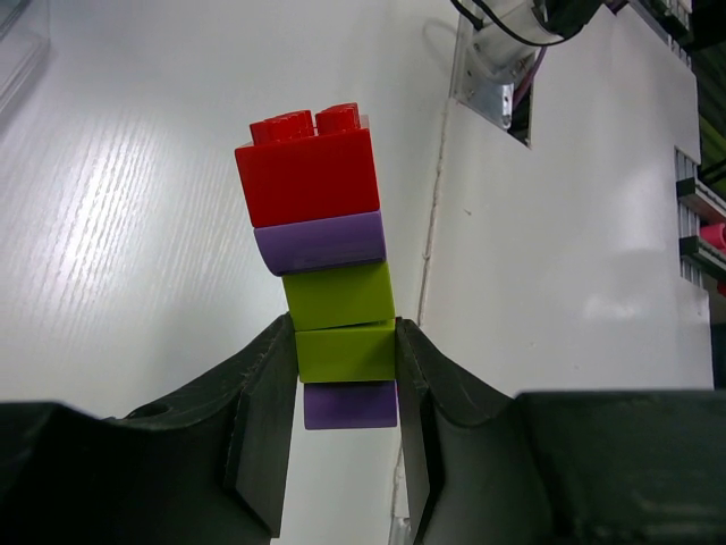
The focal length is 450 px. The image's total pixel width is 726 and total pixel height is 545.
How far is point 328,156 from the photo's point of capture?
10.2 centimetres

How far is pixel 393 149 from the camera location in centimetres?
42.3

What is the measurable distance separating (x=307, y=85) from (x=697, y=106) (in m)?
0.855

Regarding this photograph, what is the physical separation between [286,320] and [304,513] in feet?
0.803

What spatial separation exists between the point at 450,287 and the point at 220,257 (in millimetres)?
218

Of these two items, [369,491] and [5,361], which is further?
[369,491]

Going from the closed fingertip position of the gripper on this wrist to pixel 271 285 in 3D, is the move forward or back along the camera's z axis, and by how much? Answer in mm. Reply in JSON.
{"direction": "forward", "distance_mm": 186}

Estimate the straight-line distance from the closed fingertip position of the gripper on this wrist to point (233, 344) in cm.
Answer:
18.9

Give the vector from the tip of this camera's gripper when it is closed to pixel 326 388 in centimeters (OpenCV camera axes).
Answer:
(-0.7, 1.9, -0.4)

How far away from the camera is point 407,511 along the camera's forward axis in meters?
0.364

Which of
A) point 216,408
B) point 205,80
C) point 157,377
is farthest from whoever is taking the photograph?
point 205,80

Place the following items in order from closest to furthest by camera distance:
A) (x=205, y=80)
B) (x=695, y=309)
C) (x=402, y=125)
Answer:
(x=205, y=80) < (x=402, y=125) < (x=695, y=309)

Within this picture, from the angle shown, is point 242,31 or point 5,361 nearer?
point 5,361

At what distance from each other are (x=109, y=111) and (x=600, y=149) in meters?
0.609

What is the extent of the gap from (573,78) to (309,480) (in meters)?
0.616

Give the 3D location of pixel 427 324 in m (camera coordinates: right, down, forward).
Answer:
(0.054, 0.047, 0.406)

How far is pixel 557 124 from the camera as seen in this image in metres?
0.577

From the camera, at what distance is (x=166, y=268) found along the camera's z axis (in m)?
0.297

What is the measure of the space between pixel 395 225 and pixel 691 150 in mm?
718

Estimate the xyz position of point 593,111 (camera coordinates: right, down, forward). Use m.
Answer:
(0.326, -0.232, 0.635)

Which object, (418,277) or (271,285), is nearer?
(271,285)

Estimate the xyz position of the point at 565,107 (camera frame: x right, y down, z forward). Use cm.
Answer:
(26.7, -22.3, 59.5)

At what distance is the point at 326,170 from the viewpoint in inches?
4.06

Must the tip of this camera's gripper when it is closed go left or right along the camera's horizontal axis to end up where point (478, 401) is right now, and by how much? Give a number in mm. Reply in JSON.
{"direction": "right", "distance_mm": 26}

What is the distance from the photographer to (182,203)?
0.310m

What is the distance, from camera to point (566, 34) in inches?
17.39

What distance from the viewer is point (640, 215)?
0.661 m
